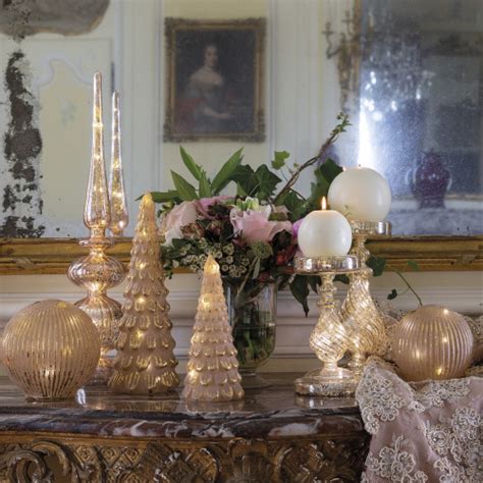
[request] How wide does the hand have to open to take the tall glass spire ornament at (98, 244) in cm? No need to be exact. Spell it out.
[reply] Eight centimetres.
[request] Along its longest axis, how long is the tall glass spire ornament at (98, 244) in cm? No need to be exact. Spell it out.
[reply] Fifty-two centimetres.
[request] I'd like to know the width of the round gold ornament at (432, 344). I need it in cm. No need to be exact. Spell it out.
[reply] Thirteen centimetres.
[request] Can I get the width of the floral arrangement at (248, 234) in cm? No need to be exact. Spell it out.
[reply] Thirty-five centimetres.
[request] What is the true length of the glass vase, not its size in pixels in cm? No need to be exact. Spell it out.
[reply] Eighteen centimetres.
